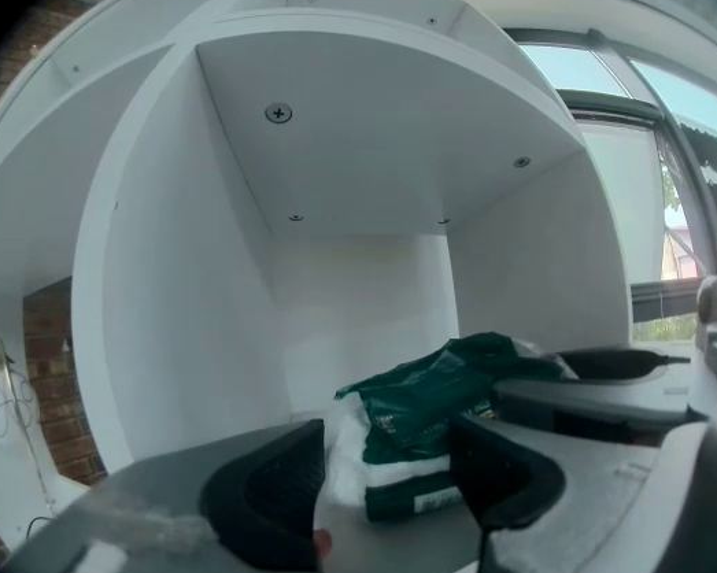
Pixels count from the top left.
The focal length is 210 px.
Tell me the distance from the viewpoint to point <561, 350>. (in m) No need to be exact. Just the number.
0.13
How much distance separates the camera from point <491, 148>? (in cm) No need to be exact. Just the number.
12
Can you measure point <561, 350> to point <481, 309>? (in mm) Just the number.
114
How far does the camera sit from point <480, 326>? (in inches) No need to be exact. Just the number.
9
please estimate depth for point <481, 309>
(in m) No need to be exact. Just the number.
0.24
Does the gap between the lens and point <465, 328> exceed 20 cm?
yes
